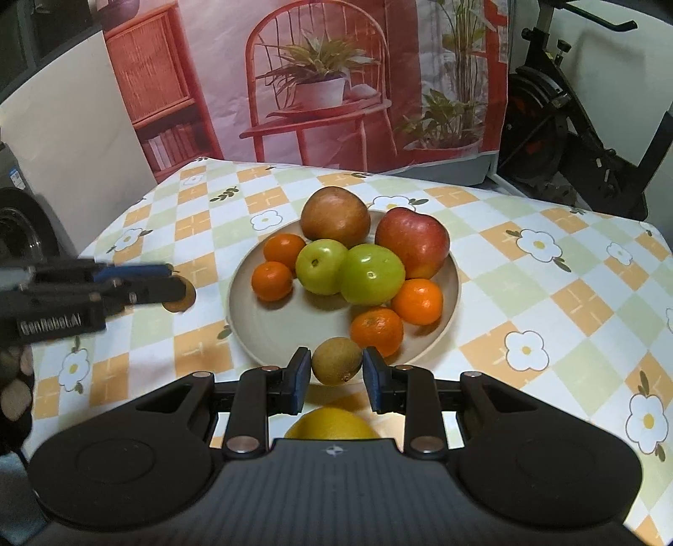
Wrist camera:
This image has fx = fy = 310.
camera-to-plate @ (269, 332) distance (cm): 25.5
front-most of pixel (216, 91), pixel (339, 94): pixel (216, 91)
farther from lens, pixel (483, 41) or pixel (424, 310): pixel (483, 41)
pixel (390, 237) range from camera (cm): 24.4
